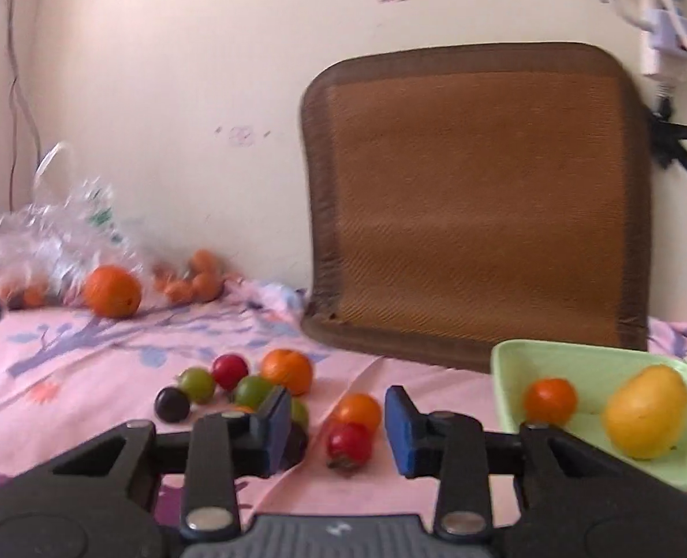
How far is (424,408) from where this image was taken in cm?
30.9

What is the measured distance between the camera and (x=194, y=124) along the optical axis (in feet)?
1.835

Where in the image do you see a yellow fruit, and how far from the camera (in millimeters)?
(646, 412), 205 millimeters

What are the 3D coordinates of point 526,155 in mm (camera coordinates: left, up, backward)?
(-189, 128, -404)

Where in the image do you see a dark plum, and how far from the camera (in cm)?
(171, 404), 27.0 cm

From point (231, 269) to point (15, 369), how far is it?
333 millimetres

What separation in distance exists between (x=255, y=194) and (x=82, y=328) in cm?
27.6

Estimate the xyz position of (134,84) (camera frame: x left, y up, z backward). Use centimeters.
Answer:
(33.1, 31.4, -58.2)

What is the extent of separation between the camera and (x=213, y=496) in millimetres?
61

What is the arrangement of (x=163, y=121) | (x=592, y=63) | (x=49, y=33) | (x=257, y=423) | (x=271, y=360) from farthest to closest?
(x=49, y=33) > (x=163, y=121) > (x=592, y=63) > (x=271, y=360) > (x=257, y=423)

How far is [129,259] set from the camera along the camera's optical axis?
0.480 metres

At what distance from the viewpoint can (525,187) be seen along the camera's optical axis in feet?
1.349

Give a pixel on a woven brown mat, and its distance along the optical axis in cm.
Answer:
[473, 195], 43.6 cm

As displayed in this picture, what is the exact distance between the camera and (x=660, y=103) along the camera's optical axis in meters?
0.343

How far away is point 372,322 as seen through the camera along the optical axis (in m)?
0.484

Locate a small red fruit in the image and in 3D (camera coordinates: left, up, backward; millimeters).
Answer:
(349, 442), at (-4, -93, -235)

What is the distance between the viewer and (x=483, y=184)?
428 millimetres

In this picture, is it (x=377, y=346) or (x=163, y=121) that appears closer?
(x=377, y=346)

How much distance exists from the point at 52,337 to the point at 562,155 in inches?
22.36

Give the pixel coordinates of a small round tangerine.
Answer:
[549,400]

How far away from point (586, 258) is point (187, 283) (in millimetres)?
482

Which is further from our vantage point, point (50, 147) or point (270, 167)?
point (50, 147)
